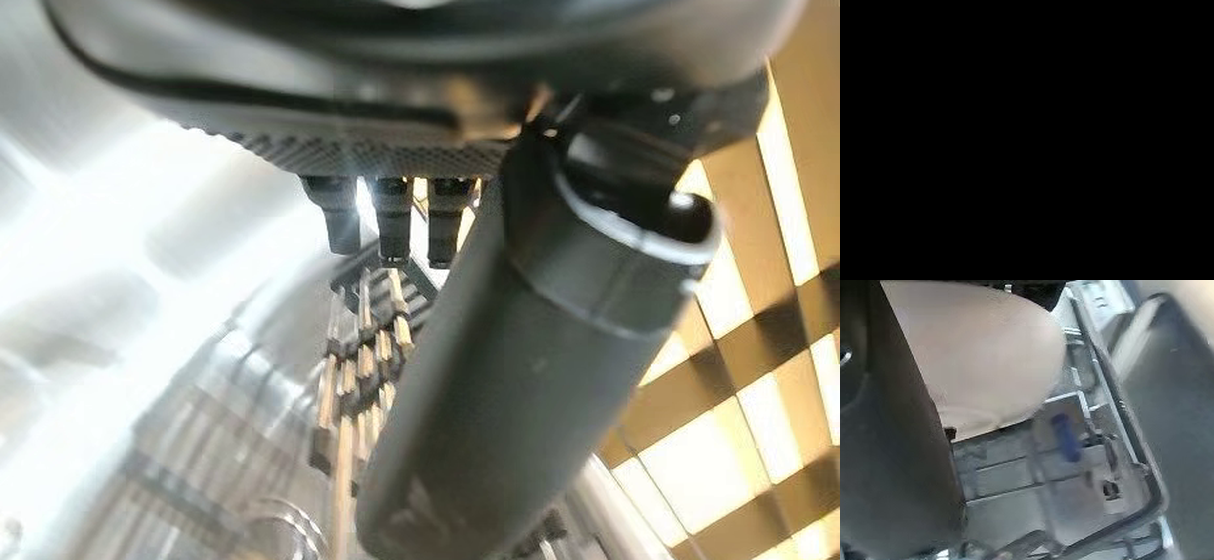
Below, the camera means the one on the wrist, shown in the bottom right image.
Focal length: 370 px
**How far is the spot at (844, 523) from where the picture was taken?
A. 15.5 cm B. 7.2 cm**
B. 7.2 cm

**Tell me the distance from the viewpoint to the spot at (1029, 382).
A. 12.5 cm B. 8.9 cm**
A. 12.5 cm

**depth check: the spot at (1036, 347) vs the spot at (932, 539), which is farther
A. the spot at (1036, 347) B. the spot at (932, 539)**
A. the spot at (1036, 347)

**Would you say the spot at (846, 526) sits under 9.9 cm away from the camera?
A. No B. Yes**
B. Yes

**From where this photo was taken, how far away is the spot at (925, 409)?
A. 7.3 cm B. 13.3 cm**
A. 7.3 cm

